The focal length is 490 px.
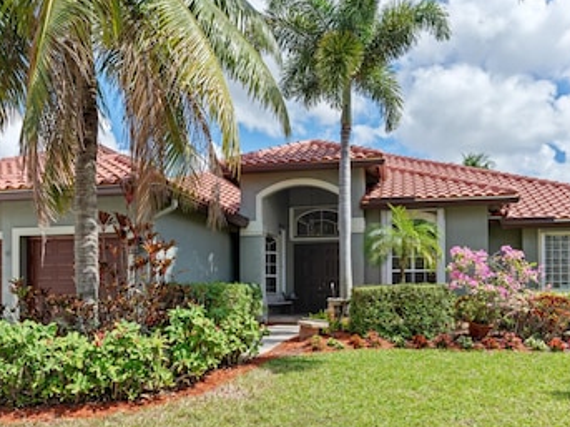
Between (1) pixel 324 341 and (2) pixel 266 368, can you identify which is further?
(1) pixel 324 341

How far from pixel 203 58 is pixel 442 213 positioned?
9471 mm

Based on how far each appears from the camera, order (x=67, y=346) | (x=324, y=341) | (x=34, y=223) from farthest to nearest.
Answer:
1. (x=34, y=223)
2. (x=324, y=341)
3. (x=67, y=346)

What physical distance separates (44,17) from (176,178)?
3.91 metres

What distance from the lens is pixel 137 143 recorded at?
7496mm

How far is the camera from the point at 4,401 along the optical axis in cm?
625

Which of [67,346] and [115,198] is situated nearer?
[67,346]

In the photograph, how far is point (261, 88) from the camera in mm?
8235

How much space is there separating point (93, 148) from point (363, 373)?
5499 mm

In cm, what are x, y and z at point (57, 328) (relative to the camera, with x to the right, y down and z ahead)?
(-326, 166, 699)

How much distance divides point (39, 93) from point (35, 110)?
188mm

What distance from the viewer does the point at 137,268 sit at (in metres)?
7.66

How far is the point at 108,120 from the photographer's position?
27.6ft

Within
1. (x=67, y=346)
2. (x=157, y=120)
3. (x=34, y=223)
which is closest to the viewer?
(x=67, y=346)

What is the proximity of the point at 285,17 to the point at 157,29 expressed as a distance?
715 centimetres

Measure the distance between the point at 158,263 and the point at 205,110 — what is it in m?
2.55

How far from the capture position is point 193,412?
5827 millimetres

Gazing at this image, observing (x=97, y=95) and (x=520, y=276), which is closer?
(x=97, y=95)

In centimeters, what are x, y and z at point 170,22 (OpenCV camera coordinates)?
(-158, -263, 698)

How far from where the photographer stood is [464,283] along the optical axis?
432 inches

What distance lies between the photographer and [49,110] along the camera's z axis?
7.09 meters

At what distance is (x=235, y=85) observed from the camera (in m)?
8.41

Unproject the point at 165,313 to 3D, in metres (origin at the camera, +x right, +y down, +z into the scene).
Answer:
(-1.89, 1.59, 7.67)
